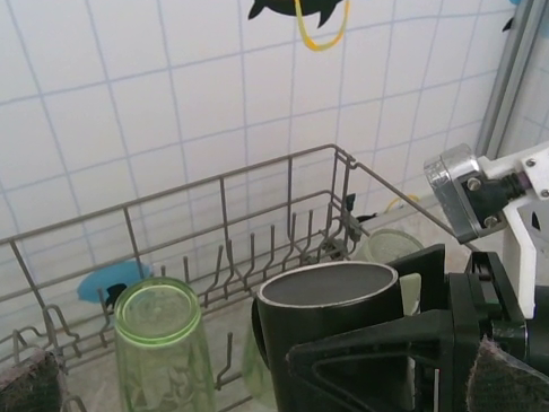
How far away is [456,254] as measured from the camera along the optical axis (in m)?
0.627

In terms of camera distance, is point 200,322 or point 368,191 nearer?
point 200,322

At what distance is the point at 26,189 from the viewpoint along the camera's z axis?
1.438 feet

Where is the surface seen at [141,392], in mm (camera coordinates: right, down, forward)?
(-98, 137, 317)

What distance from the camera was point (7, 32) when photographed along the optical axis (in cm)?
36.7

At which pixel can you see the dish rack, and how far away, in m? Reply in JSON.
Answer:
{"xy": [240, 177], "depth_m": 0.563}

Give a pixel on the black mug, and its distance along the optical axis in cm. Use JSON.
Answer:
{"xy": [330, 288], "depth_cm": 23.8}

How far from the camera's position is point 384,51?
0.573 meters

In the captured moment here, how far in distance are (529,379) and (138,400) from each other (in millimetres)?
311

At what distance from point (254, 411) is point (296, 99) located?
355 millimetres

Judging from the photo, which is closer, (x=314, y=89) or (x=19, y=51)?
(x=19, y=51)

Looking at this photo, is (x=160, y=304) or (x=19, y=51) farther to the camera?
(x=19, y=51)

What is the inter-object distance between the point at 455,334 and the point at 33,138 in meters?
0.406

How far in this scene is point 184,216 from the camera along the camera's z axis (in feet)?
1.808

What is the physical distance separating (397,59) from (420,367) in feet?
1.607

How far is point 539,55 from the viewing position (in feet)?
2.173

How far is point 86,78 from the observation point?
416 mm

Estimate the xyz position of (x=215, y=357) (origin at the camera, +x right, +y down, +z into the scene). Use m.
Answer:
(-0.066, 0.169, 0.486)

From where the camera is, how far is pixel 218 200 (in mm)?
564
